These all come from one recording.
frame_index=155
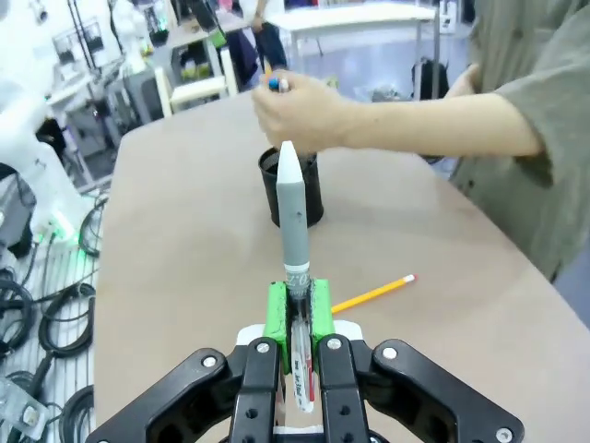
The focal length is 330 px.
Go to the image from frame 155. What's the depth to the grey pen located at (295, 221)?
12.1 cm
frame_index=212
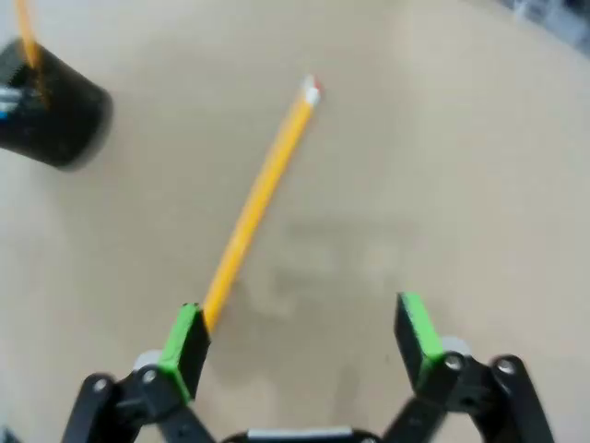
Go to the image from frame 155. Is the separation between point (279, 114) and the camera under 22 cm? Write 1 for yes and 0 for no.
0
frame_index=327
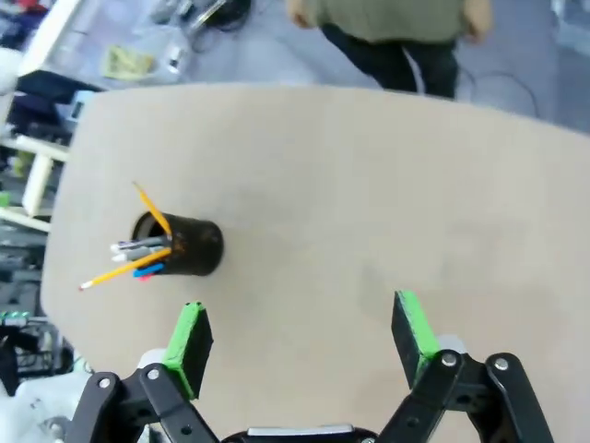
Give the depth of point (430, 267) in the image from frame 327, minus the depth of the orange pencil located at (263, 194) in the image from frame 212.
12.0 cm
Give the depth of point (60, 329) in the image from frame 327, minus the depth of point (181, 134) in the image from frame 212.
42.3 cm
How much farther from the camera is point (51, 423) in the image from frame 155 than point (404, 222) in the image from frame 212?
20.1 cm
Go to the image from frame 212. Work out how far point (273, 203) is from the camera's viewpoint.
21.2 cm
